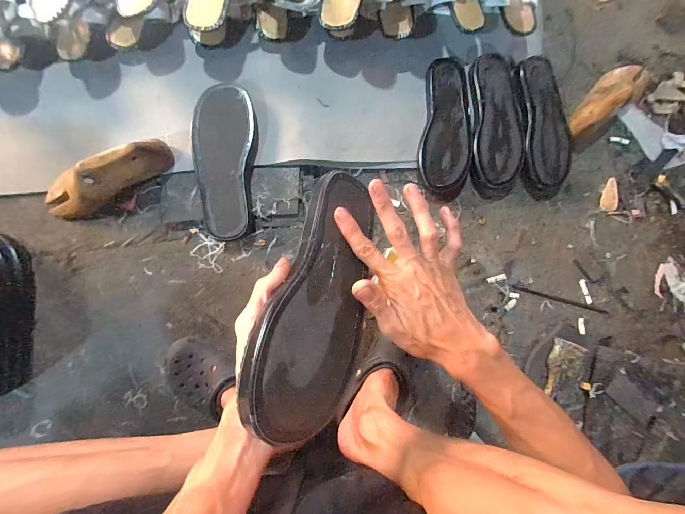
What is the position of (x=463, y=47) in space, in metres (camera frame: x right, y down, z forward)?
(0.245, -0.422, 0.612)

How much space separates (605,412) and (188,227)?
863 mm

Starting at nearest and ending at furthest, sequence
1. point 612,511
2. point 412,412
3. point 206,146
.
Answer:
point 612,511 < point 206,146 < point 412,412

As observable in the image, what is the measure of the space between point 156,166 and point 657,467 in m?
1.049

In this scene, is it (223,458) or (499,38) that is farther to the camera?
(499,38)

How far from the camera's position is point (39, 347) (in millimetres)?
503

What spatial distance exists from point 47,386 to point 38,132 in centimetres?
43.0

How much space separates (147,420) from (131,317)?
7.20 inches

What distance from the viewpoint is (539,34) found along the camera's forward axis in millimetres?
638

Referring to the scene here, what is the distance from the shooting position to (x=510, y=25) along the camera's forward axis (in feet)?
1.916

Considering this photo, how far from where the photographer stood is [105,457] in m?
0.347

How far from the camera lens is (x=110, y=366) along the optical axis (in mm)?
522

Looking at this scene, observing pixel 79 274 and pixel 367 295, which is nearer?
pixel 367 295

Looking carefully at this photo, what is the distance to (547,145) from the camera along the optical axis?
595mm

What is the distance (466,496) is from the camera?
24.0 cm

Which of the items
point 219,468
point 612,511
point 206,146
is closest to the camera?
point 612,511

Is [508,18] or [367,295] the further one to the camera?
[508,18]

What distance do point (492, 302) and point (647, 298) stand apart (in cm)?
36.5

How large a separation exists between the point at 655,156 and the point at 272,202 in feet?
2.692

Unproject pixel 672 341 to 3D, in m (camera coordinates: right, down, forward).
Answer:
(0.694, 0.177, 0.638)

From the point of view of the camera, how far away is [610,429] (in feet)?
1.937

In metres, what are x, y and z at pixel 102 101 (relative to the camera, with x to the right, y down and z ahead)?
(-0.415, -0.268, 0.525)

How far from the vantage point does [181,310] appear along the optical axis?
53.3cm
